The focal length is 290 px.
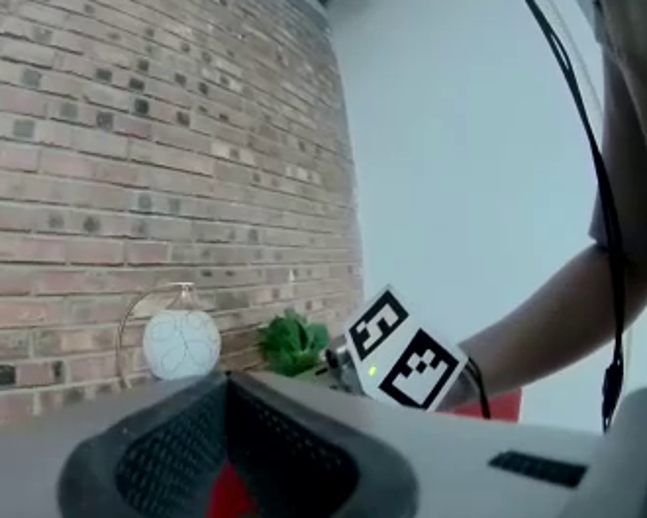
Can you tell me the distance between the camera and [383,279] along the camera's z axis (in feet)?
4.579

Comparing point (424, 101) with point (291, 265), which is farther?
point (424, 101)

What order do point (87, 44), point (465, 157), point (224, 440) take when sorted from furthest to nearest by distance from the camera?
point (465, 157)
point (87, 44)
point (224, 440)

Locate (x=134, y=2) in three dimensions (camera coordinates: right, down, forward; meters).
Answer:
(-0.451, -0.697, 0.505)

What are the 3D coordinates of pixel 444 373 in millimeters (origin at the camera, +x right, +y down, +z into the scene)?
(93, 86, 228)

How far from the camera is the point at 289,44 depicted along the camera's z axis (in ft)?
3.595

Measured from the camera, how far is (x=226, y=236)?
75.9cm

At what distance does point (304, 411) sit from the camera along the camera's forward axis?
0.267 feet

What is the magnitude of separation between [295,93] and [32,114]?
0.955 metres

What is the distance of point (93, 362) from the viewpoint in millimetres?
451

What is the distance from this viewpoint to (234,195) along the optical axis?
78.8 centimetres

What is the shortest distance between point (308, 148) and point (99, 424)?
1.171m

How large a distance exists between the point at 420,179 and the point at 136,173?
3.747 feet

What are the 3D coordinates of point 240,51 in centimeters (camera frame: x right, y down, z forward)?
(-24.0, -70.7, 83.9)

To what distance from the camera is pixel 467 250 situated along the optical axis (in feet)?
3.976

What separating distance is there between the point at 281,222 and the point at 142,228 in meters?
0.481

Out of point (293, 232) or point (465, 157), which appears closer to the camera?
point (293, 232)

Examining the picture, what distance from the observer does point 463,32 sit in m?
1.155

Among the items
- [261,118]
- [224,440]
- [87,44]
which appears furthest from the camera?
[261,118]

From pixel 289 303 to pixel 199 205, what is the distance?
44.8 cm

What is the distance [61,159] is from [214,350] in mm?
474

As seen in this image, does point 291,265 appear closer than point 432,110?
Yes

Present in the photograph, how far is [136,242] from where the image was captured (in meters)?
0.538
